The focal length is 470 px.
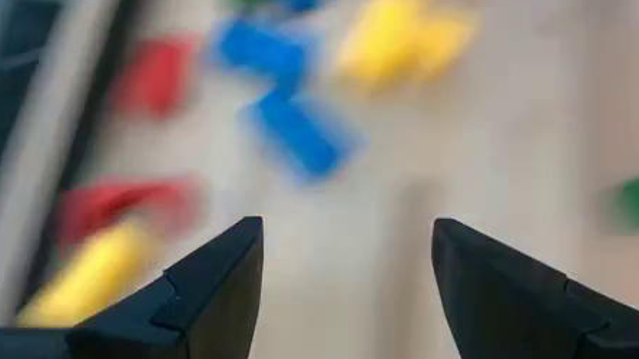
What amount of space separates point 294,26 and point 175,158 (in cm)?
12.8

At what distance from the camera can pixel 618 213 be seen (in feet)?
1.08

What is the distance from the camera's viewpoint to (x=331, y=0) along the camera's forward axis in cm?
34.1

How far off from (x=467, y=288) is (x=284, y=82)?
0.24 m

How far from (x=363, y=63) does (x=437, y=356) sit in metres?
0.19

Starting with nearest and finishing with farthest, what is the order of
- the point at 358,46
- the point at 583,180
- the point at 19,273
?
the point at 19,273
the point at 358,46
the point at 583,180

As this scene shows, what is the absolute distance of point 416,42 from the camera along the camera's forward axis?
1.047ft

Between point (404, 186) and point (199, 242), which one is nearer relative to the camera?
point (199, 242)

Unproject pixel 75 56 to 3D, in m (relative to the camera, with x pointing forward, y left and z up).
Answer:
(0.291, 0.159, 0.080)

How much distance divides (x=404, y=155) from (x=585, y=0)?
0.21m

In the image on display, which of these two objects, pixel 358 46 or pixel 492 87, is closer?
pixel 358 46

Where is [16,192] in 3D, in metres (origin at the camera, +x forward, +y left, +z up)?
(0.272, 0.182, -0.008)

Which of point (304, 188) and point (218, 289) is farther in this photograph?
point (304, 188)

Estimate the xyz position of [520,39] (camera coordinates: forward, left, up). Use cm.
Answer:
(35.5, -15.5, 10.9)

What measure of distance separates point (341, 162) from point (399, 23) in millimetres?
102

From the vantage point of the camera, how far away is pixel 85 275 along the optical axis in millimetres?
252

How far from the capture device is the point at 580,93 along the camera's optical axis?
1.153ft

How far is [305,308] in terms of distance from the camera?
11.48 inches

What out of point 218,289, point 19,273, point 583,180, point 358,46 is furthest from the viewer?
point 583,180

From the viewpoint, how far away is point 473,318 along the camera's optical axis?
8.6 cm

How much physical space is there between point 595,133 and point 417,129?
0.447 ft

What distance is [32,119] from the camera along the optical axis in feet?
0.95

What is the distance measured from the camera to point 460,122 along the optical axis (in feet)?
1.09
